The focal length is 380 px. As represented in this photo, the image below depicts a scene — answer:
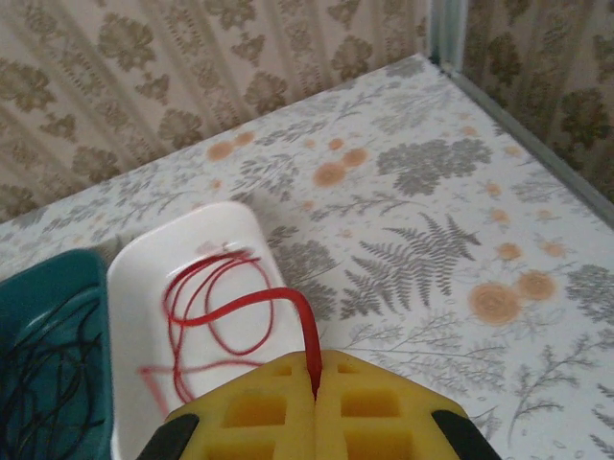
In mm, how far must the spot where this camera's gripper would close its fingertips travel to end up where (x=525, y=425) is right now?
265

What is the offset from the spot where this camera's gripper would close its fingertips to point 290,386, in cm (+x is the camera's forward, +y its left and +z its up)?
(-2.0, 0.5, 0.5)

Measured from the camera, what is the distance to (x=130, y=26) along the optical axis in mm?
449

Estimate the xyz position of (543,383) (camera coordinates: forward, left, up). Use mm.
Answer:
(287, -181, -120)

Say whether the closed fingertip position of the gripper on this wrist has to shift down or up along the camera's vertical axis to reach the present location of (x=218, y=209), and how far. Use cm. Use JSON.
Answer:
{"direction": "up", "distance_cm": 5.7}

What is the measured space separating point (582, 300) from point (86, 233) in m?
0.578

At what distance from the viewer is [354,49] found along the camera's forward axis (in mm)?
558

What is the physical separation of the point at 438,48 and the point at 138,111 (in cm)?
45.6

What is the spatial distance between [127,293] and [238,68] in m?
0.339

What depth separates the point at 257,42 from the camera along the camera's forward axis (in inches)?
20.04

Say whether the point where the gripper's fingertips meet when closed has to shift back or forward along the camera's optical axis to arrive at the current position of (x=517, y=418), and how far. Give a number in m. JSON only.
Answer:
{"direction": "forward", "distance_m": 0.185}

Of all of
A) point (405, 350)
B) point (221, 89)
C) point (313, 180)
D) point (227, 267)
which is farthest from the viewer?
point (221, 89)

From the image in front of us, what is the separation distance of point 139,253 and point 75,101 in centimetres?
25.4

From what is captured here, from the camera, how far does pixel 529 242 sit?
0.356m

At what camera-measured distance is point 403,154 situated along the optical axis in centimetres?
46.0

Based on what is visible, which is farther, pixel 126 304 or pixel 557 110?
pixel 557 110

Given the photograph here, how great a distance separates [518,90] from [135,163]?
561mm

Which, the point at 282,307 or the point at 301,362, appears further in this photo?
the point at 282,307

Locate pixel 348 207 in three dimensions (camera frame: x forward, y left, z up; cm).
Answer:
(43.2, -4.5, 2.6)

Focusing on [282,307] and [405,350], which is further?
[282,307]

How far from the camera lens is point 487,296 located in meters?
0.336

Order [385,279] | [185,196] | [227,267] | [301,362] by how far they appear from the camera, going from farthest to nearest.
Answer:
[185,196]
[227,267]
[385,279]
[301,362]

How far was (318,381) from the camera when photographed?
7.5 cm

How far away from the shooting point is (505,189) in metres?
0.397

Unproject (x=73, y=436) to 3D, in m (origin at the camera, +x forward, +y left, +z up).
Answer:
(0.344, 0.220, -0.192)

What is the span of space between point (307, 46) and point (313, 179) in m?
0.210

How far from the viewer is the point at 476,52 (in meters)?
0.538
